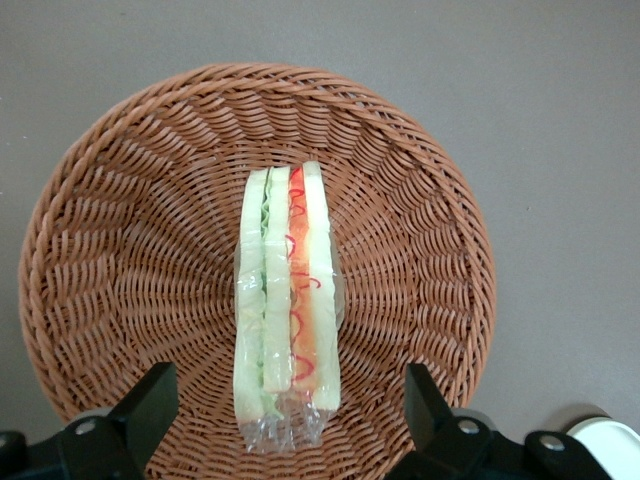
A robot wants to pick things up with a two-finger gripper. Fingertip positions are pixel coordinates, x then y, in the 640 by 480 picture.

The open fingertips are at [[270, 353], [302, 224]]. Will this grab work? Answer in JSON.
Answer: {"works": false, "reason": "finger_hits_object"}

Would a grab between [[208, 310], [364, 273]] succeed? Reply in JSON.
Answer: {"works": true}

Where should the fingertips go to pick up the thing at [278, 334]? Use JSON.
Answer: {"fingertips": [[216, 297], [359, 273]]}

